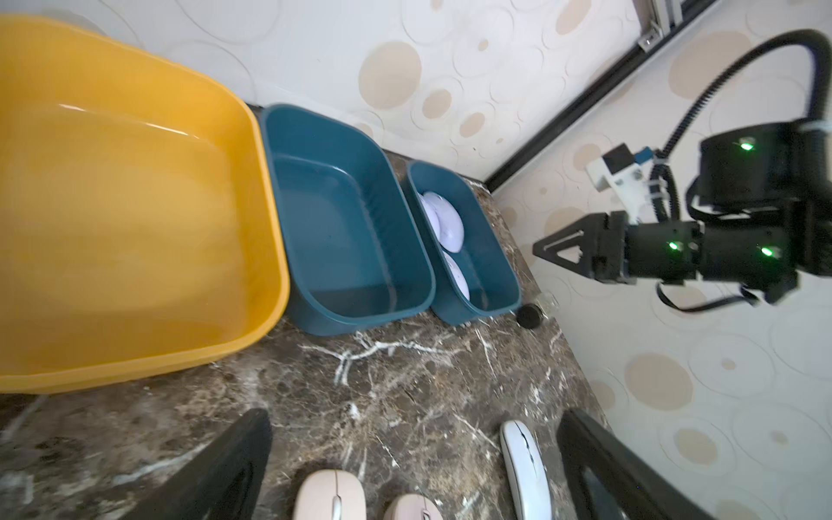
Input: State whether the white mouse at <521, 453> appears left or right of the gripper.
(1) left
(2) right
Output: (2)
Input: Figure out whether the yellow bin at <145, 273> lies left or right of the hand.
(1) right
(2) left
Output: (2)
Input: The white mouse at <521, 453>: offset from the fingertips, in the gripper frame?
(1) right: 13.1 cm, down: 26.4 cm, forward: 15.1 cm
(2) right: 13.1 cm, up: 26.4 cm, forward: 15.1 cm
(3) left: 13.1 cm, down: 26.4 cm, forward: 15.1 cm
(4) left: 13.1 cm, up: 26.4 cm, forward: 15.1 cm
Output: (1)
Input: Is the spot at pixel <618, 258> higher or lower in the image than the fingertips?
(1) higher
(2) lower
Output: (1)
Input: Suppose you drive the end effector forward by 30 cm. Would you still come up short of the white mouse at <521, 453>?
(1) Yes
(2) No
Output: (2)
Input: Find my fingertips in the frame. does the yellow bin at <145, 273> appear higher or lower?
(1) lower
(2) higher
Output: (2)
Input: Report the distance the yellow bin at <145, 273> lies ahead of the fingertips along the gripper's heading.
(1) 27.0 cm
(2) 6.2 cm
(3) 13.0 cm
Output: (3)
